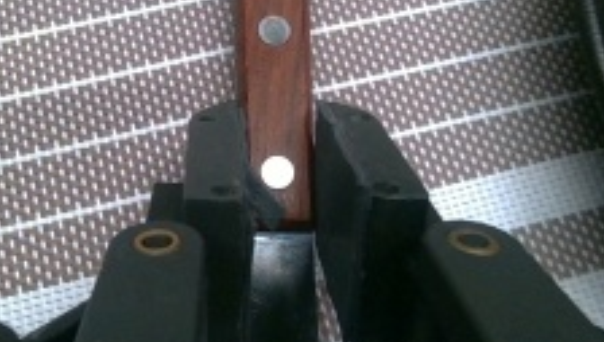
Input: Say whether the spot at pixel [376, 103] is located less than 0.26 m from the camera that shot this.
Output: Yes
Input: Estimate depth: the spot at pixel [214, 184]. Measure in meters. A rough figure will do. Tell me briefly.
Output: The depth of the spot at pixel [214, 184] is 0.08 m.
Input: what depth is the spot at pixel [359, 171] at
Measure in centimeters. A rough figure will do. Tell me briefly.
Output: In this image, the depth of the spot at pixel [359, 171] is roughly 8 cm.
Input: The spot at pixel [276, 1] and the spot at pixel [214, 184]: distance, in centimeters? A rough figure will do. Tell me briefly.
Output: The spot at pixel [276, 1] and the spot at pixel [214, 184] are 4 cm apart.
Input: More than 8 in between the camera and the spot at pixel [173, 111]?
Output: No
